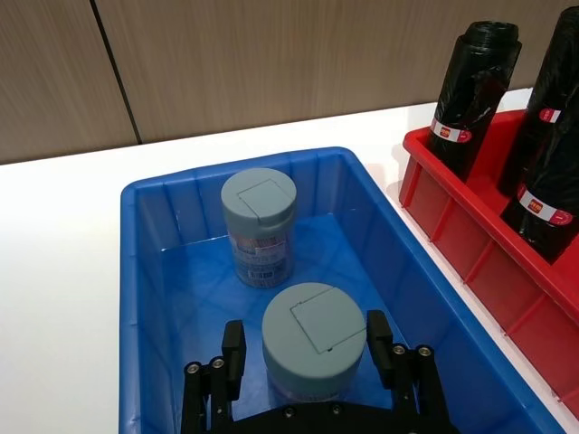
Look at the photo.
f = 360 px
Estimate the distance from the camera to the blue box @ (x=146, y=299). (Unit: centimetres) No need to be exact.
19 cm
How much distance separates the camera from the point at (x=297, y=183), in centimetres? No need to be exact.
29 cm
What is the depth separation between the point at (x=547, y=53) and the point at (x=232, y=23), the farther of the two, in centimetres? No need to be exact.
7 cm
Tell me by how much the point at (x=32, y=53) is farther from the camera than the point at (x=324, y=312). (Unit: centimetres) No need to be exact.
15 cm
